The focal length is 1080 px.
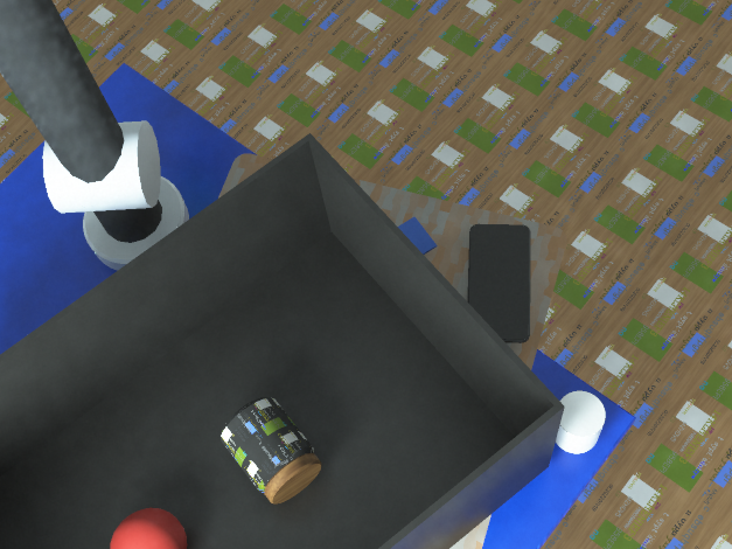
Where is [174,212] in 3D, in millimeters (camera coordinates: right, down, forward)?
(-241, -79, 1358)

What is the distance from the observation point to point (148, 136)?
4.107ft

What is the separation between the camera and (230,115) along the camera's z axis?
8.044 feet

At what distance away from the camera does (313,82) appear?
247.0cm

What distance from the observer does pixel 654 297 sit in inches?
85.93

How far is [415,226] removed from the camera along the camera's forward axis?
4.448ft

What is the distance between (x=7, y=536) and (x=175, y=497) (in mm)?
199

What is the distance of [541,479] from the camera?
3.987 ft

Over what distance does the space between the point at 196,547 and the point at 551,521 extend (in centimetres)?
39.5

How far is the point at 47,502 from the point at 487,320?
557 millimetres

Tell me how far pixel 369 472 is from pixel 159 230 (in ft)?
1.32

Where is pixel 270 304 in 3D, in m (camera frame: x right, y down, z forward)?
(-0.118, 0.037, 1.329)

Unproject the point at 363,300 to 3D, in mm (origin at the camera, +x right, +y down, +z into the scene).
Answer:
(-3, 32, 1320)

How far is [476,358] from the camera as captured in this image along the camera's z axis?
3.781ft

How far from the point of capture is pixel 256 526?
1216 millimetres

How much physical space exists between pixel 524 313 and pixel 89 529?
564 millimetres

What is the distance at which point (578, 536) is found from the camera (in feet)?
6.56
